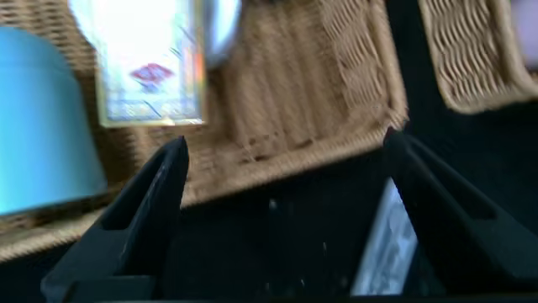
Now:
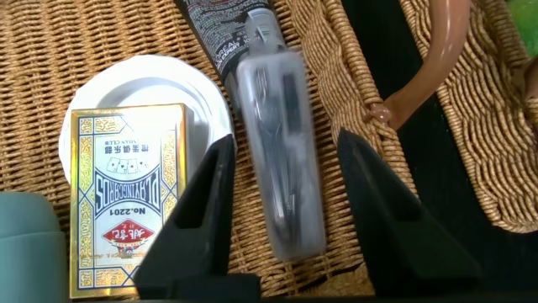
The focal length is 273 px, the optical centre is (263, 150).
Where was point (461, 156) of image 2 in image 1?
[429, 49]
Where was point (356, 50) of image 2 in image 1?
out of view
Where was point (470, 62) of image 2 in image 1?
out of view
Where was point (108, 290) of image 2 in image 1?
[136, 121]
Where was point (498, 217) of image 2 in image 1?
[451, 99]
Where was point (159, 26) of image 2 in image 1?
out of view
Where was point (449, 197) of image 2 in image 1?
[416, 83]
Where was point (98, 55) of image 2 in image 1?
out of view
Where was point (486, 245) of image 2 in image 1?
[439, 123]
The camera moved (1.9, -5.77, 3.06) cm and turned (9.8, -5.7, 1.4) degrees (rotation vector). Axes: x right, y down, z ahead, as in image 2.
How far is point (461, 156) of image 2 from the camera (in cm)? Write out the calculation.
In image 1: (429, 49)
Lens distortion: small
Without the rotation = (429, 49) rotated by (-9.8, 5.7, -1.4) degrees = (457, 90)
Shift in y = 90 - 156 = -66 px
Pixels from centre = 90 - 150 = -60 px
Depth = (focal length * move down - pixels from centre * move ahead) / shift = (273 * (-5.77) - (-60) * 3.06) / (-66) = (-1575.21 - (-183.6)) / (-66) = -1391.61 / (-66) = 21.1 cm
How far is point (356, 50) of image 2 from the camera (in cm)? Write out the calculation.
In image 1: out of view, so can't triangulate
Depth by eye: about 14.8 cm
